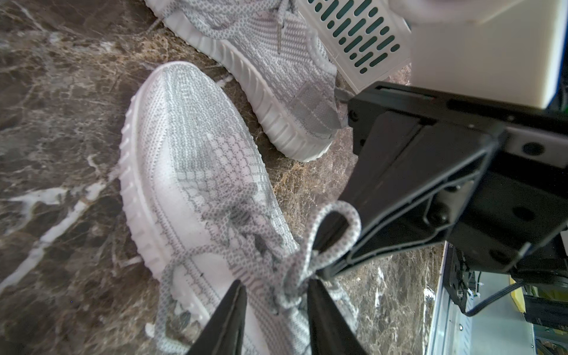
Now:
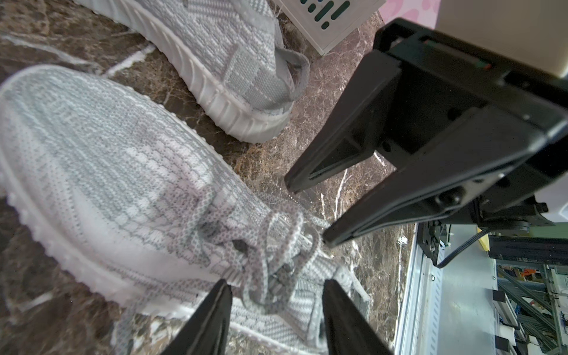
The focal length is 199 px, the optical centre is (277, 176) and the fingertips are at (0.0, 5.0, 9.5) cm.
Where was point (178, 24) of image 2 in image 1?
[263, 64]
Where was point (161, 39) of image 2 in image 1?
[242, 72]
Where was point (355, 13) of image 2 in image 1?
[391, 62]
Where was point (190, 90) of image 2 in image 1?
[255, 112]
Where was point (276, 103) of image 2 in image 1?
[328, 129]
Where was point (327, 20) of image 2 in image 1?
[366, 66]
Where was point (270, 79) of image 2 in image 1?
[328, 109]
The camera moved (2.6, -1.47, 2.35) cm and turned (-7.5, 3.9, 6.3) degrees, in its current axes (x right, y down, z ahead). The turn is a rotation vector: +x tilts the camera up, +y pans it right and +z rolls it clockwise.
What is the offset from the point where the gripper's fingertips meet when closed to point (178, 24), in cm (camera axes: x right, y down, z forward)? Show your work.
Same point in image 1: (263, 64)
Lens distortion: small
With the camera's turn undone = (263, 64) rotated by (7.5, -3.9, -6.3) degrees = (232, 29)
Parallax in x = 232 - 178 = 54 px
Pixels from centre = 232 - 277 = -45 px
Depth = (focal length * move right - pixels from centre * move ahead) / parallax = (199 * 2.6 - (-45) * 2.35) / 54 = (517.4 - (-105.75)) / 54 = 623.15 / 54 = 11.5 cm
Right of the camera ≈ -5.7 cm
Down from the camera ≈ -8.2 cm
From the fingertips = (right, down, depth) - fingertips = (-5.7, -8.2, 11.5) - (0.0, 5.0, 9.5) = (-5.7, -13.2, 2.0) cm
Between the fingers? no
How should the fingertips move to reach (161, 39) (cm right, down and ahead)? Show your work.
Same point in image 1: (242, 72)
Lens distortion: small
With the camera's turn undone = (242, 72) rotated by (7.5, -3.9, -6.3) degrees = (210, 40)
Parallax in x = 210 - 161 = 49 px
Pixels from centre = 210 - 277 = -67 px
Depth = (focal length * move right - pixels from centre * move ahead) / parallax = (199 * 2.6 - (-67) * 2.35) / 49 = (517.4 - (-157.45)) / 49 = 674.85 / 49 = 13.8 cm
Right of the camera ≈ -8.1 cm
Down from the camera ≈ -8.9 cm
From the fingertips = (right, down, depth) - fingertips = (-8.1, -8.9, 13.8) - (0.0, 5.0, 9.5) = (-8.1, -13.9, 4.3) cm
Between the fingers? no
